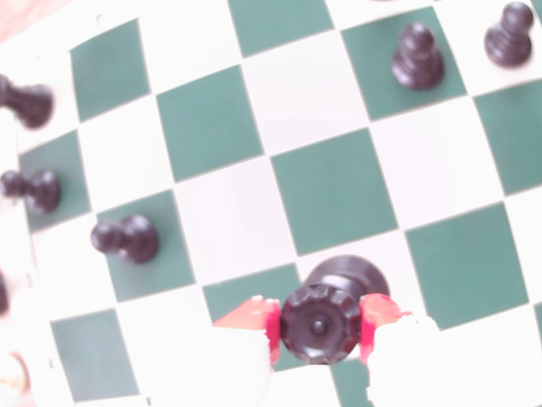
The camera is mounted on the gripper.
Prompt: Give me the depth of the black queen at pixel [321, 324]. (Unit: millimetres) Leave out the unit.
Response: 114

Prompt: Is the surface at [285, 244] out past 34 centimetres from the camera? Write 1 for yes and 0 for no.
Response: 0

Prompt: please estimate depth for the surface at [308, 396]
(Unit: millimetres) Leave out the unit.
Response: 185

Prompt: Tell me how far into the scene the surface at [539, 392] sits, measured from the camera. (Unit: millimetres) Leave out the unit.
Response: 164

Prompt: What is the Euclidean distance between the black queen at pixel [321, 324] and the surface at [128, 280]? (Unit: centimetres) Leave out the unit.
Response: 11.3

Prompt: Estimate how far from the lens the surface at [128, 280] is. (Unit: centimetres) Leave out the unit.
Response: 20.5

